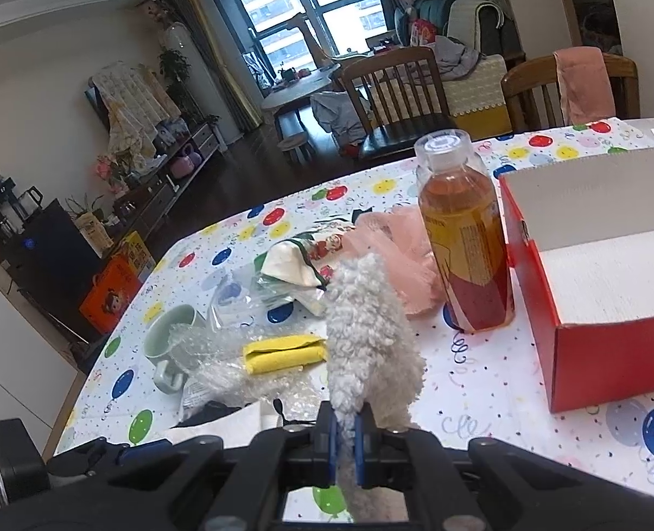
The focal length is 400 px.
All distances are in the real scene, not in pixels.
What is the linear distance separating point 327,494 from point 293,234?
0.45m

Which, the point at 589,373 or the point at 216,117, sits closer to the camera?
the point at 589,373

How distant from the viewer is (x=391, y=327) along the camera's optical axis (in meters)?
0.12

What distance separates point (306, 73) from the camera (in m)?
4.00

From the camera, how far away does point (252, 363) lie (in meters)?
0.41

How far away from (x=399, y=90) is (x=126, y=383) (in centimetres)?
175.4

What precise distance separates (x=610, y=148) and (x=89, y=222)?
2.89 m

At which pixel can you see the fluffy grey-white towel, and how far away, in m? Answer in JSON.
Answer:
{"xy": [370, 337], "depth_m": 0.122}

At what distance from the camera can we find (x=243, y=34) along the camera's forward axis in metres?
4.39

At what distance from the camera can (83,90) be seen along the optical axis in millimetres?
2950

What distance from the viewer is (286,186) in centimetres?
298.1

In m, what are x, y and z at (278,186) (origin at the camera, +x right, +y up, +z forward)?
(-0.372, 0.603, 3.045)

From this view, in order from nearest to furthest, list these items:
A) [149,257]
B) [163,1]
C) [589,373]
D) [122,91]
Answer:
[589,373] < [149,257] < [122,91] < [163,1]

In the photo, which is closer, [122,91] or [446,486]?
[446,486]

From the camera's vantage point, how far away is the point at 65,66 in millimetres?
2754

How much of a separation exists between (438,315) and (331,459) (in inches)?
13.10

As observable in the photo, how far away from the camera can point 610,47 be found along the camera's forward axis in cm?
225.8

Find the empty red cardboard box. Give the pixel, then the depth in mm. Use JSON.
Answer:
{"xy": [642, 347], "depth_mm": 195}

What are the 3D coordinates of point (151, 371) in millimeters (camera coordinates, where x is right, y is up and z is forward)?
(-259, -149, 542)
